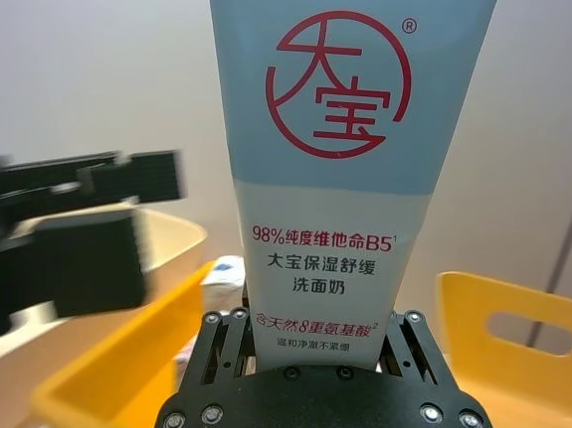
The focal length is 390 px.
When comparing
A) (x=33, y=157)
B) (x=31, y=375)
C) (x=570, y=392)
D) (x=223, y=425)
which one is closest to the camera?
(x=223, y=425)

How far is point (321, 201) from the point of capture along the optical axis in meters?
0.098

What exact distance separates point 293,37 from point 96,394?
28.3 centimetres

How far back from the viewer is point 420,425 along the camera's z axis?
10.5 cm

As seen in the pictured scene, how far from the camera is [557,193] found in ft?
1.258

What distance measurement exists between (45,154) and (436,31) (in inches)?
24.72

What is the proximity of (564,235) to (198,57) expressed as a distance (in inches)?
17.51

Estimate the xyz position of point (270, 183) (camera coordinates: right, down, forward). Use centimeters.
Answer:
(-0.4, -0.8, 9.6)

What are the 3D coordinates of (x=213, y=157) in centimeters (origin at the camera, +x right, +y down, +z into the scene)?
(-9.1, -7.1, 48.7)

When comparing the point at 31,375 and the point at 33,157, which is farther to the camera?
the point at 33,157

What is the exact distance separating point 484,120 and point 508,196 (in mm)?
81

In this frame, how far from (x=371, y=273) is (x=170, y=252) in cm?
44.9

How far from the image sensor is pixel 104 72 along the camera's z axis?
50.7 centimetres

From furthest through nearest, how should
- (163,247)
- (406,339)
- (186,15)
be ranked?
1. (163,247)
2. (186,15)
3. (406,339)

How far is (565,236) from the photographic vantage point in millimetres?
390

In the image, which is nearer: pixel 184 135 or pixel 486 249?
pixel 486 249

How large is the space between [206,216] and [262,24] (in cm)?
44.8

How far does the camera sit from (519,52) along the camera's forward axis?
36.6 cm

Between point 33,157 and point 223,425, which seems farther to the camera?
point 33,157

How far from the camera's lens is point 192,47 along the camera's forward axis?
46.2 centimetres

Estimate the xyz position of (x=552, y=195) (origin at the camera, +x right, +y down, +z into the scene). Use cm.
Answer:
(26.5, -1.9, 38.5)

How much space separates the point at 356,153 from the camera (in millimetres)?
89

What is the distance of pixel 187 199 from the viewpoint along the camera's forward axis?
51.3 centimetres
